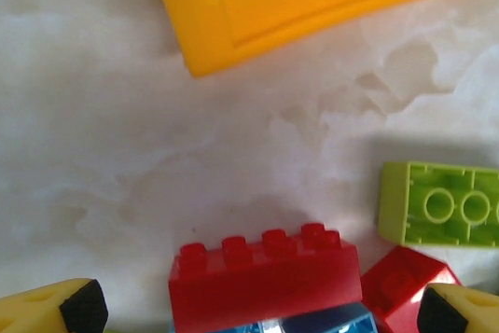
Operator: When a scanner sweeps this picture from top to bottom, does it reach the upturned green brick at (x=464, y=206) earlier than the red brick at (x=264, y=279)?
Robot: Yes
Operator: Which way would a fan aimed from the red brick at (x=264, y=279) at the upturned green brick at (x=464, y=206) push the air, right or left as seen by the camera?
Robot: Right
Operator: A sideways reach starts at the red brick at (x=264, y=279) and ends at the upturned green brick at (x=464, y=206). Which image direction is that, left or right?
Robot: Right
